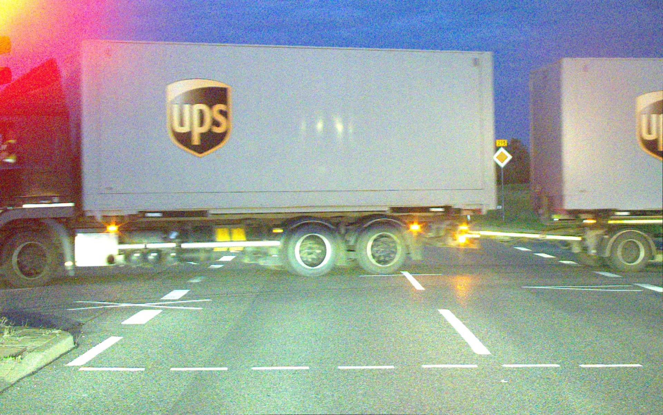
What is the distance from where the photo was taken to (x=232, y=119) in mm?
19891

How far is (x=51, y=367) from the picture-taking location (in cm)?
990

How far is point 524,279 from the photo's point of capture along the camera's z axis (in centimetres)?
1997

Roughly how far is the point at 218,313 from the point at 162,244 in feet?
16.6

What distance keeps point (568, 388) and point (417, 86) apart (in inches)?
488

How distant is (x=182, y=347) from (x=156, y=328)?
165 cm

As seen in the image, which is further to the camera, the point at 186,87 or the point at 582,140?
the point at 582,140

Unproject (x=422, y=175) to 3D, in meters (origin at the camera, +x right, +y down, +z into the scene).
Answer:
(1.66, -0.49, 20.95)

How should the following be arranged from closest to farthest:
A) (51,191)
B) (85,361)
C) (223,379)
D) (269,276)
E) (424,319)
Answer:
(223,379)
(85,361)
(424,319)
(51,191)
(269,276)

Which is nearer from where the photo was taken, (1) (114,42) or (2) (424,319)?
(2) (424,319)

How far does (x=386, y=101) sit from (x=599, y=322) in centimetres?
805

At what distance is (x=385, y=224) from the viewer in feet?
68.7

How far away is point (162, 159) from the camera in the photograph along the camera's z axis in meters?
19.5

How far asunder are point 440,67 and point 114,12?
5.84 m

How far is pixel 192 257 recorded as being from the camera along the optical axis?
65.0ft

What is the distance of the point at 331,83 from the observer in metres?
20.5

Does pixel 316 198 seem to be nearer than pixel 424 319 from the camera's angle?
No

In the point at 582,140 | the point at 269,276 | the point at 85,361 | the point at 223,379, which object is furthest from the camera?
the point at 582,140

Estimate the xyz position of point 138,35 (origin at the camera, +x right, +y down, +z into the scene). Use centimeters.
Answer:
(-313, -274, 1941)

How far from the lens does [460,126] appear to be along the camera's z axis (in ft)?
69.6

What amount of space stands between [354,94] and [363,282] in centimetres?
340

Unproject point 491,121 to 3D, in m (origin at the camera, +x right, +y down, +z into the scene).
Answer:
(2.92, -1.46, 21.37)

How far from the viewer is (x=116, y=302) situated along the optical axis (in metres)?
15.8
